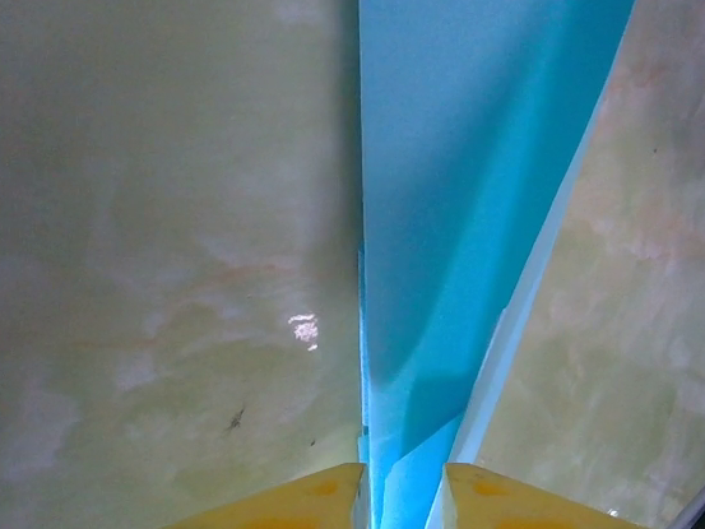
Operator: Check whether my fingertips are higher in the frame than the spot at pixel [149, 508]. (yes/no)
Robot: yes
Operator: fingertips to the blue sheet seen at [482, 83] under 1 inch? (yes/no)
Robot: no
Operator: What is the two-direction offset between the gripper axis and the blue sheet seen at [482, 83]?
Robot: 1.5 cm to the right and 6.1 cm up
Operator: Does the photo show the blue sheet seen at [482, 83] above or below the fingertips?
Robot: above
